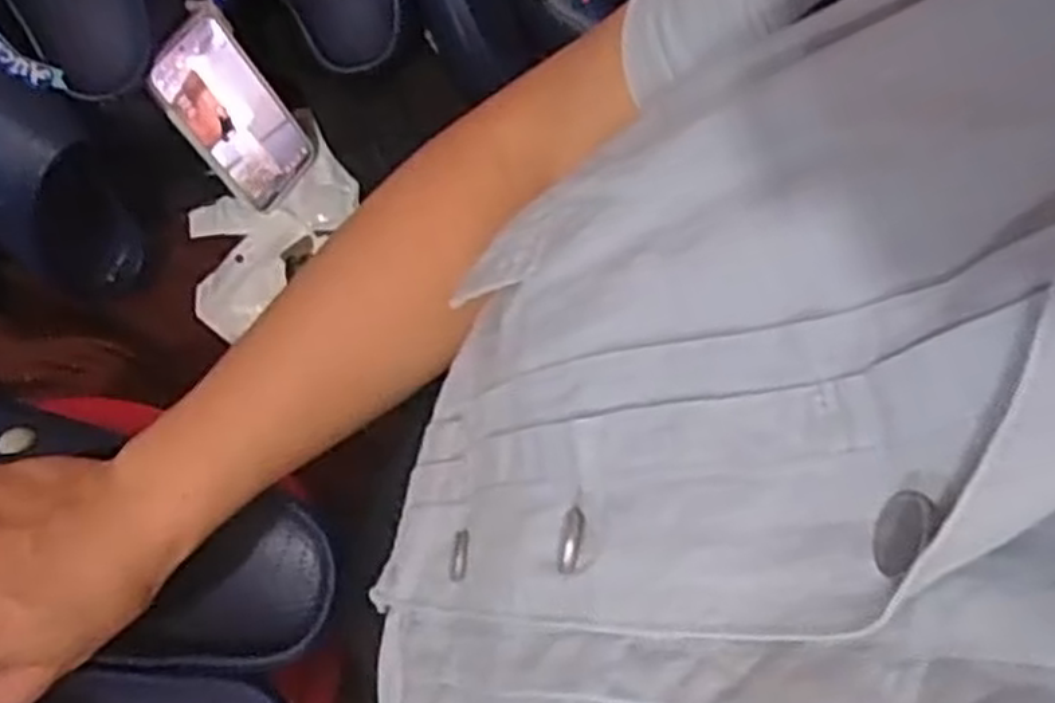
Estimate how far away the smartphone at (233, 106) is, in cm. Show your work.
Opposite edges: (171, 35), (286, 195)
Actual size parallel to the image plane ≈ 16.1 cm
Size in pixels = √((286 - 171)² + (195 - 35)²) = 197 px
Focal length ≈ 1010 px
Distance = focal length · actual size / size in pixels = 1010 · 16.1 / 197 = 82.5 cm
